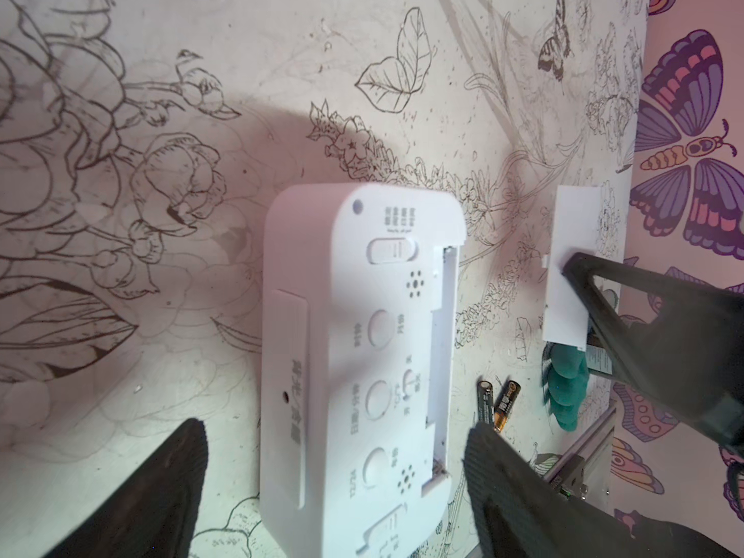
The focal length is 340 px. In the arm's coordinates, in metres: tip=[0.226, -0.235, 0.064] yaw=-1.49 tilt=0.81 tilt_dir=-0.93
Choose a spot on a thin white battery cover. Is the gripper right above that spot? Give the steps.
Thin white battery cover: at (574, 223)
Going straight down, the gripper lands at: (304, 416)
Gap right in the image ≈ 0.196 m
Gap up in the image ≈ 0.055 m
Image right, in the arm's axes = (cos(yaw), sin(yaw)) = (cos(-1.49), sin(-1.49)) = (0.081, -0.997)
Image up, in the arm's axes = (-sin(yaw), cos(yaw)) = (0.997, 0.081)
Move = gap right × image right + gap up × image up = 0.196 × (0.081, -0.997) + 0.055 × (0.997, 0.081) = (0.071, -0.191) m
Goal = tip + move = (0.226, -0.235) + (0.071, -0.191) = (0.297, -0.426) m
Length of the move = √(0.071² + (-0.191)²) = 0.204 m
Lined up (within 0.02 m)? 0.204 ≥ 0.02, so no
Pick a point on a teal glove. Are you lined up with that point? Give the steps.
Teal glove: at (567, 392)
Going straight down, the gripper lands at: (304, 416)
Gap right in the image ≈ 0.334 m
Gap up in the image ≈ -0.105 m, ignoring height (the point only appears above the landing spot because of the viewpoint)
Image right, in the arm's axes = (cos(yaw), sin(yaw)) = (cos(-1.49), sin(-1.49)) = (0.081, -0.997)
Image up, in the arm's axes = (-sin(yaw), cos(yaw)) = (0.997, 0.081)
Move = gap right × image right + gap up × image up = 0.334 × (0.081, -0.997) + (-0.105) × (0.997, 0.081) = (-0.078, -0.342) m
Goal = tip + move = (0.226, -0.235) + (-0.078, -0.342) = (0.148, -0.577) m
Length of the move = √((-0.078)² + (-0.342)²) = 0.351 m
Lined up (within 0.02 m)? 0.351 ≥ 0.02, so no
